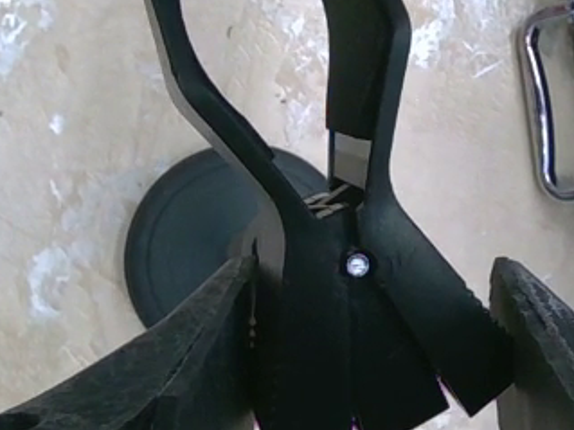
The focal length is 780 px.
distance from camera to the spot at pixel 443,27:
15.7 inches
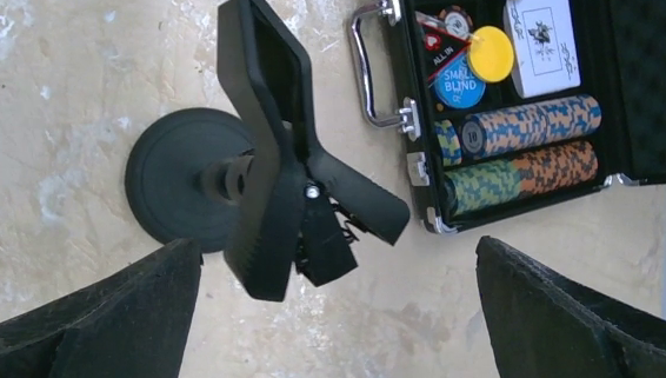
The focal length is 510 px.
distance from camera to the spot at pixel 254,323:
16.1 inches
